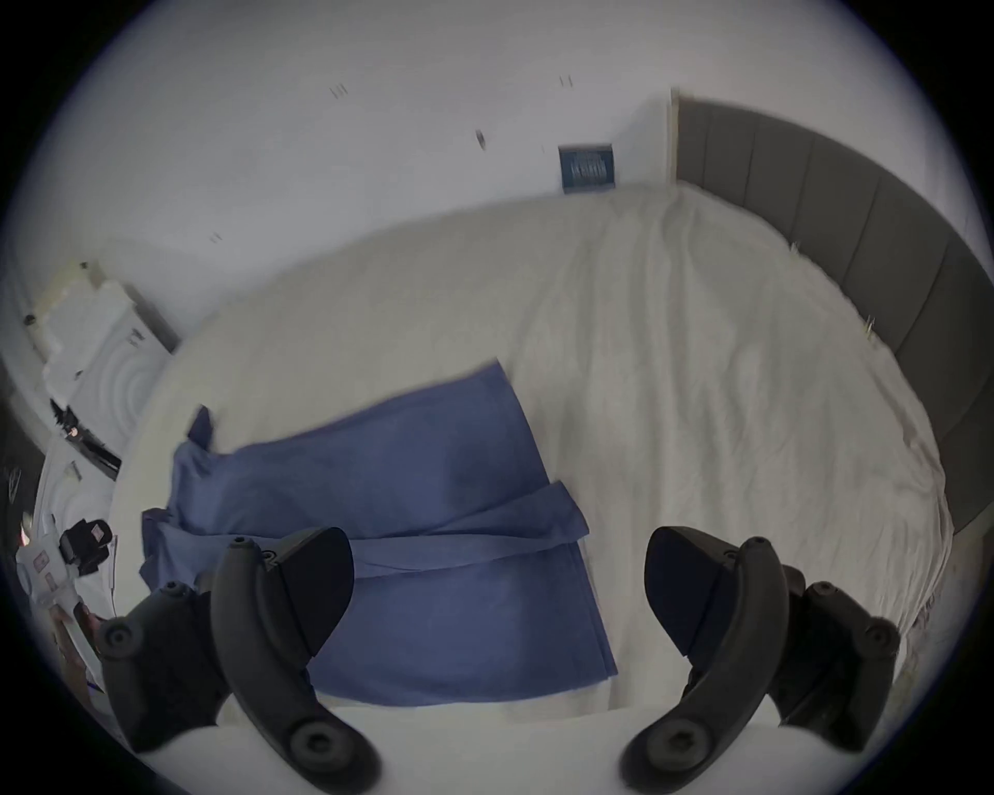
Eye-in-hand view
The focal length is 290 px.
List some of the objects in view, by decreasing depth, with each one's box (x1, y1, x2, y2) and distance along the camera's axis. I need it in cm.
1. dark blue box: [559, 144, 615, 193], 69.7 cm
2. blue folded shirt: [141, 363, 617, 705], 19.4 cm

